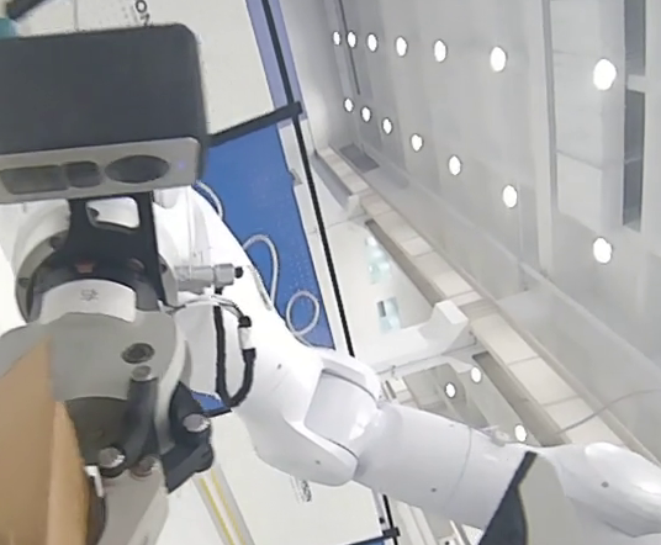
Please compute the straight-line distance between the point at 386,270 and the point at 16,392. Give it in metres.

6.39

Depth to the point at 619,252, please. Give it in metres.

4.89

What's the distance from my viewpoint to the point at 16,392 in metres?

0.17

The point at 455,257 — depth in metres?

6.69

